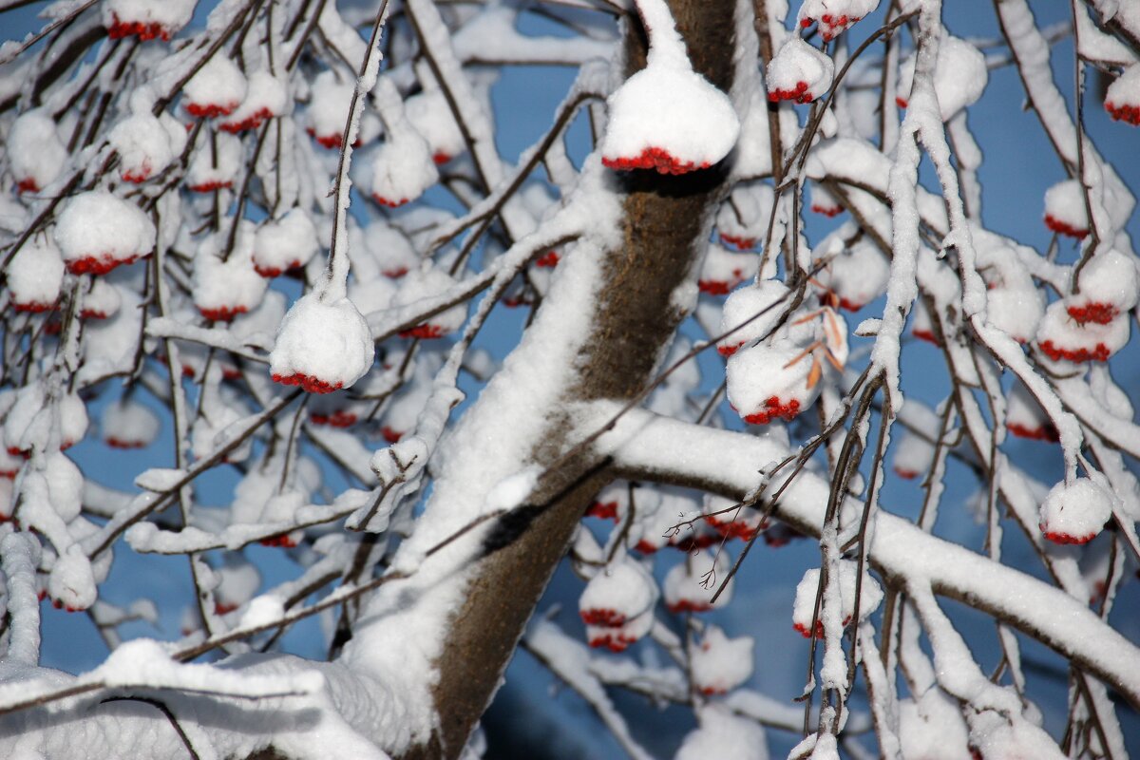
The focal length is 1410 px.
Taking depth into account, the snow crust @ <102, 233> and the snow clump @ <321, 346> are 391 mm apart.
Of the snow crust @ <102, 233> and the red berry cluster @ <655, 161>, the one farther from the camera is the snow crust.
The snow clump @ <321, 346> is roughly 90 mm across.
